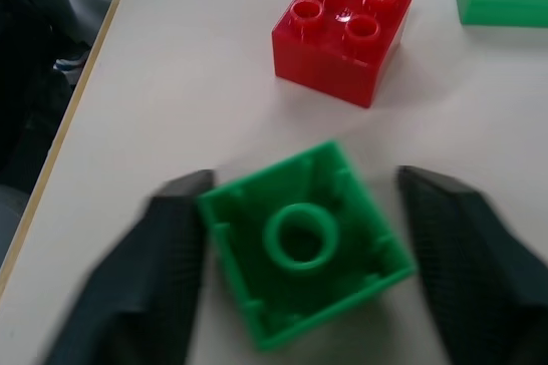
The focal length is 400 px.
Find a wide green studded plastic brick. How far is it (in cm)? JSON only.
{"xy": [308, 248], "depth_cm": 8.6}
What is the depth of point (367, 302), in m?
0.09
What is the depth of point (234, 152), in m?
0.11
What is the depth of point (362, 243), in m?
0.08
